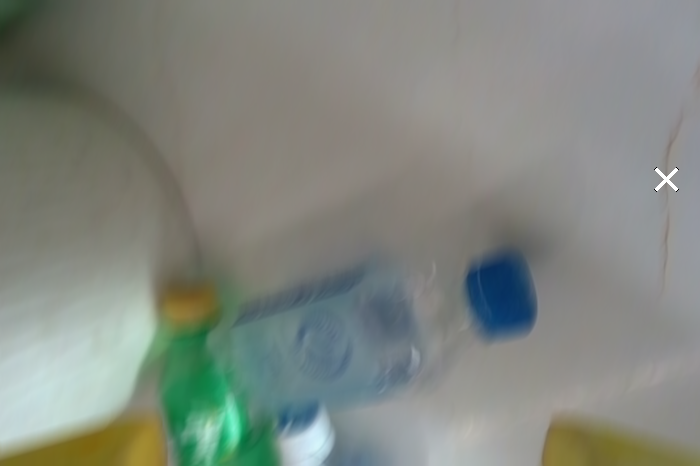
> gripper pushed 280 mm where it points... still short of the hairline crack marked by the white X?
Nope.
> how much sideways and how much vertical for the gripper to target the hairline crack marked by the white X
Right 123 mm; up 11 mm.
